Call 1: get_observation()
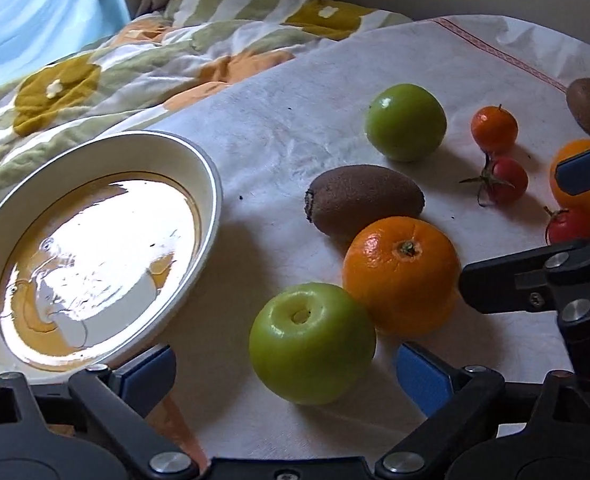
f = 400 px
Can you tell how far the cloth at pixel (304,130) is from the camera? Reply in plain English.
Depth: 30.7cm.
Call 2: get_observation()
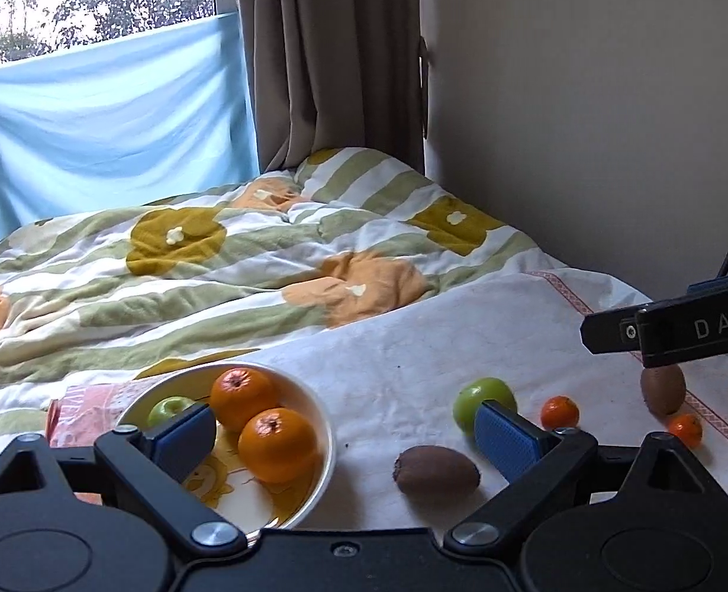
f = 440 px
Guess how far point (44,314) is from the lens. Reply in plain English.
78.7cm.
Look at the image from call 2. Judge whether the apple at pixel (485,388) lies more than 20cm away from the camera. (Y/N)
Y
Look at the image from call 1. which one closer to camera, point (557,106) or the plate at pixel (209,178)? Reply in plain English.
I'd say the plate at pixel (209,178).
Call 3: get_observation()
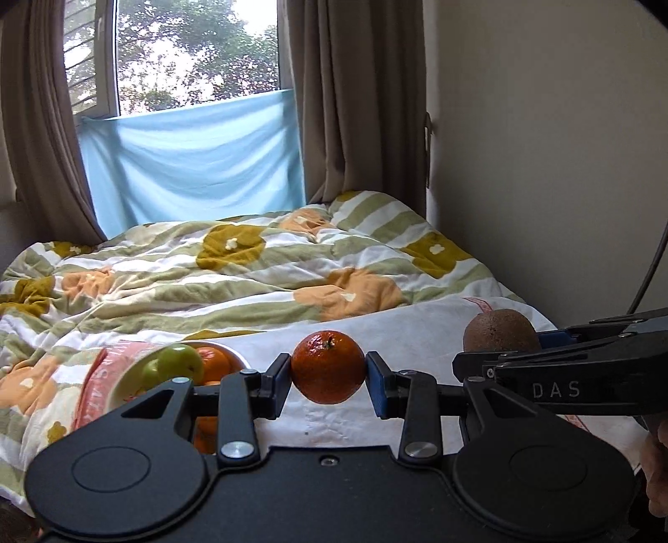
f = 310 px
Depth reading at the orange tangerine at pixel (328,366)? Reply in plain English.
Somewhere near 13.4cm.
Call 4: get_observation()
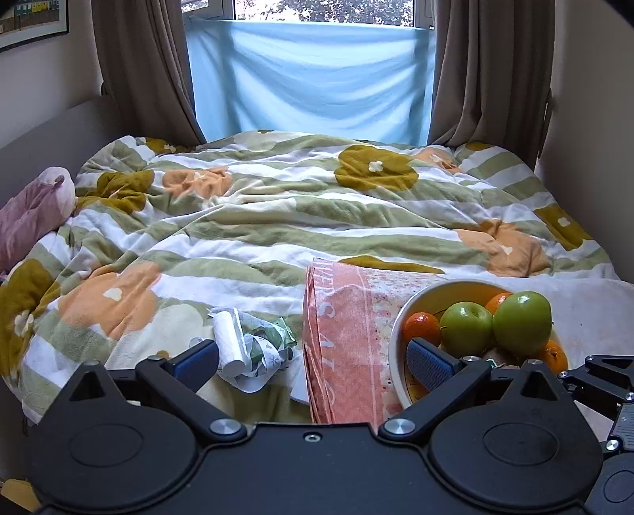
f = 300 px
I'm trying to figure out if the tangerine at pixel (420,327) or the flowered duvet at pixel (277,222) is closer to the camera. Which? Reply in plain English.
The tangerine, by the look of it.
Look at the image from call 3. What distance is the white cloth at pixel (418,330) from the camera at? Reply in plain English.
It's about 45.0cm away.
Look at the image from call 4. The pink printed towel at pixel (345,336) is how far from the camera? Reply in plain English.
It's about 28.2cm away.
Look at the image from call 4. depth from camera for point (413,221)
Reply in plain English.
Maybe 73.7cm.
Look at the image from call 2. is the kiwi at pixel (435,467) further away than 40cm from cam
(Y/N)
N
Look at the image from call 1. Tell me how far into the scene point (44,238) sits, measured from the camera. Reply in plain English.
Approximately 25.4cm.
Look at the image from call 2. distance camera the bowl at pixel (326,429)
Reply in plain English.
34.5cm from the camera.
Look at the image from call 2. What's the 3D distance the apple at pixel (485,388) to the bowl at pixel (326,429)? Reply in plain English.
Just about 13.8cm.
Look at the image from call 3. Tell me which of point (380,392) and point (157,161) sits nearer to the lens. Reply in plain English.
Point (380,392), I think.
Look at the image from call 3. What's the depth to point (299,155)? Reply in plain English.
Approximately 147.2cm.
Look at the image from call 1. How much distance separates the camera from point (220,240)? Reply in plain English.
Somewhere near 24.2cm.
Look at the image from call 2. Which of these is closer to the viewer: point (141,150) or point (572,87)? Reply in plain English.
Point (572,87) is closer to the camera.
